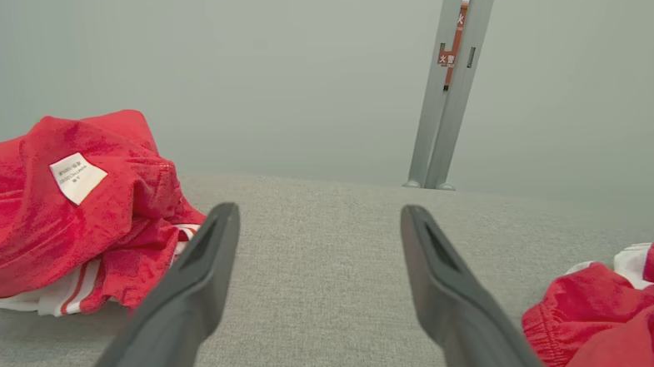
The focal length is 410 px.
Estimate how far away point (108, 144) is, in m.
0.28
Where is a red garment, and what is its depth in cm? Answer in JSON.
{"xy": [27, 235], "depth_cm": 22.0}
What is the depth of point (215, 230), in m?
0.10
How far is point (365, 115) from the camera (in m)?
0.74
